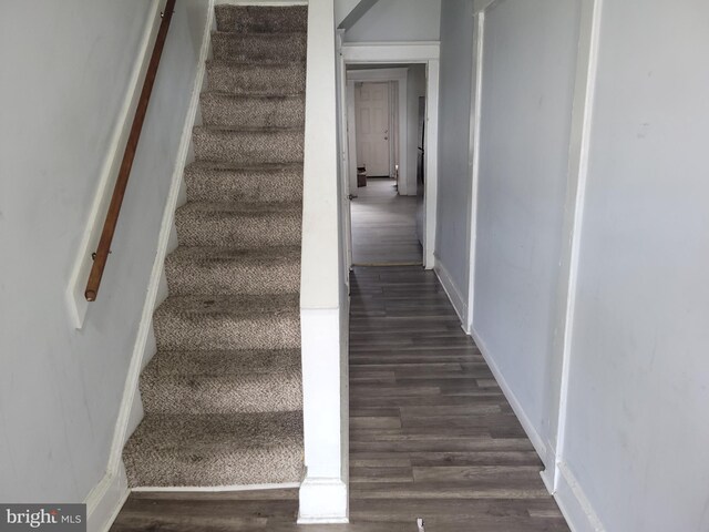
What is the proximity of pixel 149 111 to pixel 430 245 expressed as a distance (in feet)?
10.9

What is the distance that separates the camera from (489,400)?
279 centimetres

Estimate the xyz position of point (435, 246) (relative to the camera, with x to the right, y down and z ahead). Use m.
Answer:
(0.81, -0.19, 5.13)

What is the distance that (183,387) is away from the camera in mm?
2254

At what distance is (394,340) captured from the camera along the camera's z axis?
3.56 metres

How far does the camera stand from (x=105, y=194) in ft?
6.37

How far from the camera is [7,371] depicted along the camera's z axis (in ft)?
4.61

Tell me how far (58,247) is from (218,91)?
206 centimetres

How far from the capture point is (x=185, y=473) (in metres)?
2.11

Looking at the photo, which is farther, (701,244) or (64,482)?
(64,482)

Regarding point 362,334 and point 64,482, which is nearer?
point 64,482

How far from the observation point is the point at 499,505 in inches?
79.7

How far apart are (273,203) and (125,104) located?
1016 mm

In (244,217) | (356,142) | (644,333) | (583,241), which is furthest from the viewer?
(356,142)

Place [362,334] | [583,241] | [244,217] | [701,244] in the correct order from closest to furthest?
[701,244] → [583,241] → [244,217] → [362,334]

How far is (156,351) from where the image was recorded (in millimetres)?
2426

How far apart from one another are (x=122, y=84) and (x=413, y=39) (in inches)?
127

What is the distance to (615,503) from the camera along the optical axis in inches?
63.9

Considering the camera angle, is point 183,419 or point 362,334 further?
point 362,334

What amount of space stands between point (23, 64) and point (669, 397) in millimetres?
1990

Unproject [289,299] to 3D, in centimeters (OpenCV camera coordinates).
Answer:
(-32, 17, 257)

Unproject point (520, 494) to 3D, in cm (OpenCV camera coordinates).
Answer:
(67, 92, 208)

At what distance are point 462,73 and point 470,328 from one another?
72.5 inches
